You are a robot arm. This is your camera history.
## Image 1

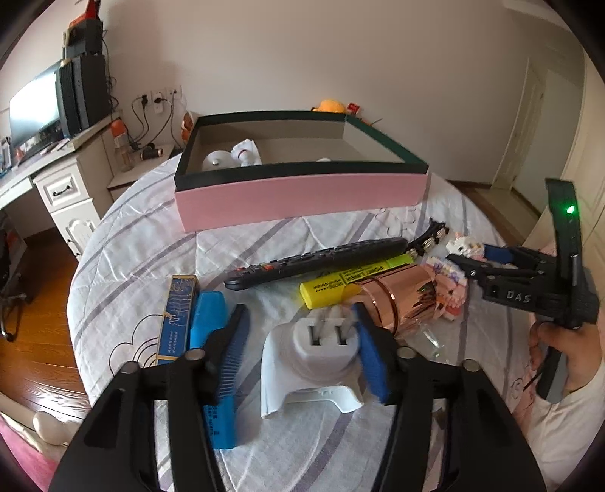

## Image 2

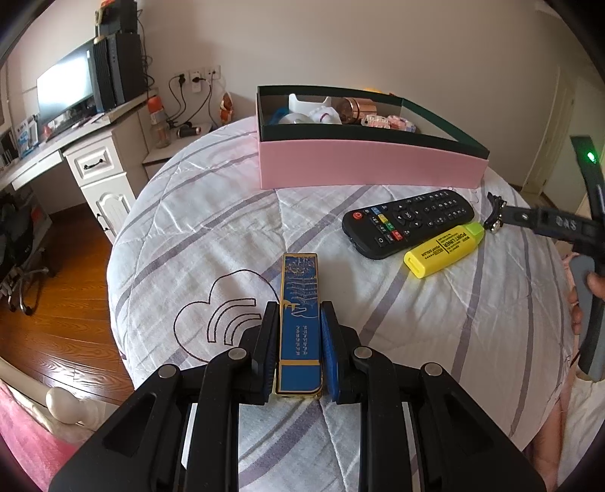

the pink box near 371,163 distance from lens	198 mm
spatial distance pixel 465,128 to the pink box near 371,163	1917 mm
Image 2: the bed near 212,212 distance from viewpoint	173 mm
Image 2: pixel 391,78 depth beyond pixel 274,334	961 mm
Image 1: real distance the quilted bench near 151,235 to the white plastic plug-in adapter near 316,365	195 mm
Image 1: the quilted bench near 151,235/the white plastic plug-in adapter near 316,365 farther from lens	the quilted bench
